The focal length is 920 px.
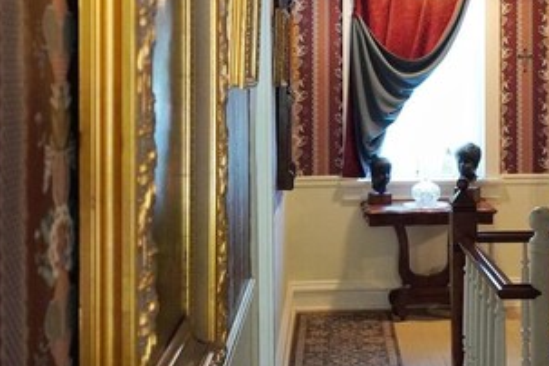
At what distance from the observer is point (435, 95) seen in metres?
6.24

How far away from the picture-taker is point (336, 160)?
6156 millimetres

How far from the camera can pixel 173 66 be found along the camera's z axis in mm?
1270

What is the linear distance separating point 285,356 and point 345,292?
124 cm

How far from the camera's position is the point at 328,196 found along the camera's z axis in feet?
20.2

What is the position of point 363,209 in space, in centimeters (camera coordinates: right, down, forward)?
(58, 17, 603)

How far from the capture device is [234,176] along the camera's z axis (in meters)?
2.43

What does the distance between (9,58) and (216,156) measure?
0.86 m

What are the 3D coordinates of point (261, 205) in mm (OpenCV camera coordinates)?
(-47, 89, 3760)

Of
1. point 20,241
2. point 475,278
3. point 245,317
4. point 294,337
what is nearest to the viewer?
point 20,241

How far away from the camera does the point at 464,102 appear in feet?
20.4

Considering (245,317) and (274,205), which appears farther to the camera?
(274,205)

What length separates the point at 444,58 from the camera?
6.10m

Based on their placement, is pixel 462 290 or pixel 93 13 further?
pixel 462 290

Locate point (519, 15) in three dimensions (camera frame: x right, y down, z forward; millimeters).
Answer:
(1640, -1123, 6025)

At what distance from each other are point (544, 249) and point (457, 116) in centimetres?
304

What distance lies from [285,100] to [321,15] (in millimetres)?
1360

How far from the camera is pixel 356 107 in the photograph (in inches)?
237

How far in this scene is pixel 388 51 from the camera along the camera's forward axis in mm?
5986

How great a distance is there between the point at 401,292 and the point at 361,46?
161 cm

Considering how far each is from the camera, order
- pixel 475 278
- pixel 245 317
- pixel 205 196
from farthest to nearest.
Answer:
pixel 475 278
pixel 245 317
pixel 205 196

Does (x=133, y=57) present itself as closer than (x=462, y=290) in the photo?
Yes

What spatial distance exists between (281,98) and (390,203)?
1577 millimetres
